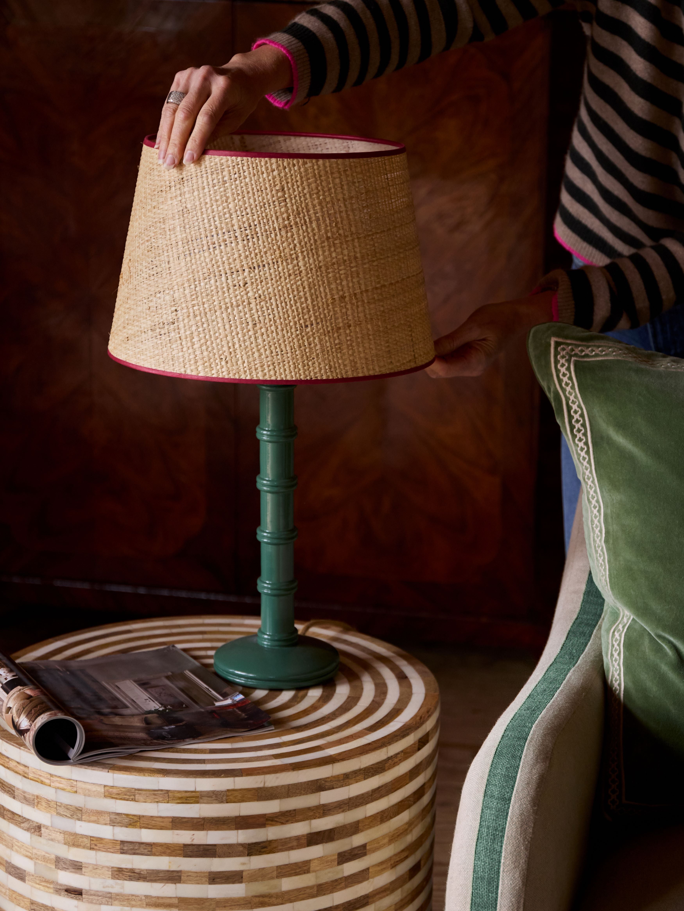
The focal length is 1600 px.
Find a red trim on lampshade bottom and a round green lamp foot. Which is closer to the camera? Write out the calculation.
Red trim on lampshade bottom: at (268, 382), depth ≈ 162.2 cm
Round green lamp foot: at (276, 663), depth ≈ 181.2 cm
Depths: 162.2 < 181.2
Closer: red trim on lampshade bottom
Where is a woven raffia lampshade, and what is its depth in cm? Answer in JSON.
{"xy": [274, 264], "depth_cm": 160.8}
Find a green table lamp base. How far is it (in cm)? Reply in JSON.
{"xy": [276, 568], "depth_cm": 184.3}
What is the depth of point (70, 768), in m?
1.593
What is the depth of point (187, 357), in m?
1.632
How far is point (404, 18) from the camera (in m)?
1.969
